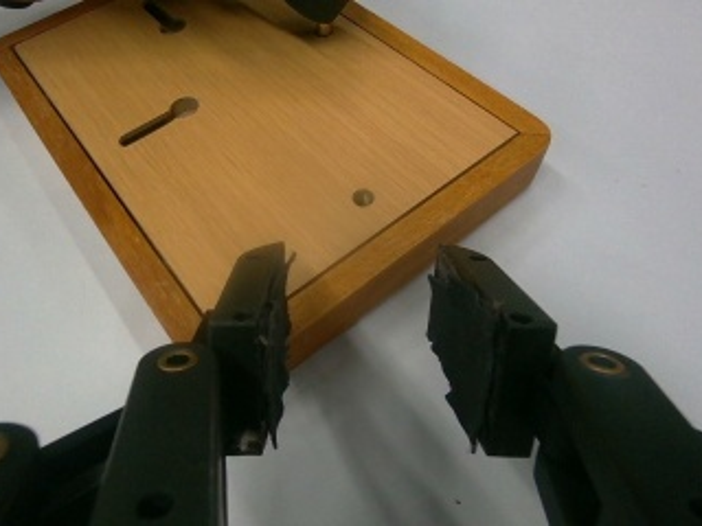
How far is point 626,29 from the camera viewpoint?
0.202 metres

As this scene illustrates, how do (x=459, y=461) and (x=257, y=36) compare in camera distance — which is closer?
(x=459, y=461)

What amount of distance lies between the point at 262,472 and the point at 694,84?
200 mm

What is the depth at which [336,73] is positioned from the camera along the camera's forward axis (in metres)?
0.158

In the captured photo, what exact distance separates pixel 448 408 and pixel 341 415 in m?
0.027

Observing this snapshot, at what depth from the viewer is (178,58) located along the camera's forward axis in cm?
16.4

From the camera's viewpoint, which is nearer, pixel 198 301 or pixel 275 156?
pixel 198 301

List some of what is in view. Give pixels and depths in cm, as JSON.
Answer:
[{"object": "board", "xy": [288, 132], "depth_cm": 14.4}]

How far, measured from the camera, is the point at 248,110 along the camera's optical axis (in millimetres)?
149

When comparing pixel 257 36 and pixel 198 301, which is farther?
pixel 257 36

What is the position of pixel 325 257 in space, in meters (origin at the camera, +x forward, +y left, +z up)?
(0.121, 0.007, 0.001)

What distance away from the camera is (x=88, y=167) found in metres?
0.137

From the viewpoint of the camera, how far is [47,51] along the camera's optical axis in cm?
16.6

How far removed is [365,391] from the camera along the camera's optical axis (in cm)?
12.4

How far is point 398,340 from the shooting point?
0.132m

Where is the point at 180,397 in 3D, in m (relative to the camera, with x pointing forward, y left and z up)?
(0.061, 0.022, -0.018)

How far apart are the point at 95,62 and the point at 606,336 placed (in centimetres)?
18.6

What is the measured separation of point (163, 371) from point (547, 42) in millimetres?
199
